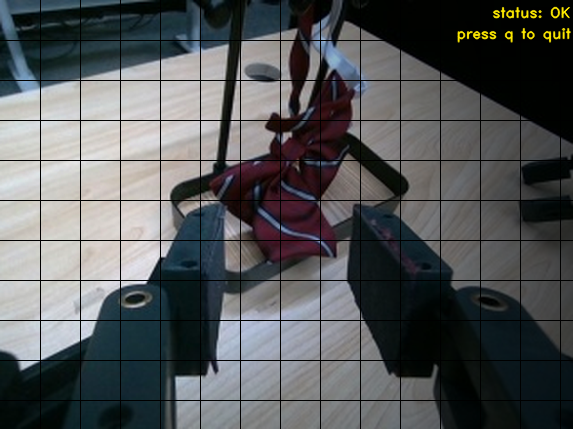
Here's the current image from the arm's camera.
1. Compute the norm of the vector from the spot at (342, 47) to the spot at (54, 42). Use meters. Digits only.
1.646
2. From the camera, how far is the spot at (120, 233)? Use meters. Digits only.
0.301
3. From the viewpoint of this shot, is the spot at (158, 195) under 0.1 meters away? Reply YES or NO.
NO
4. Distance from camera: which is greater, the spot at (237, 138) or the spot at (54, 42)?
spot at (54, 42)
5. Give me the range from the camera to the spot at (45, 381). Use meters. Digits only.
0.058
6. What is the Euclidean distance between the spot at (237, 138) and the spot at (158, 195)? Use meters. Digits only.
0.115
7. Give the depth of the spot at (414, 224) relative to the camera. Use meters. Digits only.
0.371
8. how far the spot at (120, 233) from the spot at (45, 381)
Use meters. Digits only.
0.261
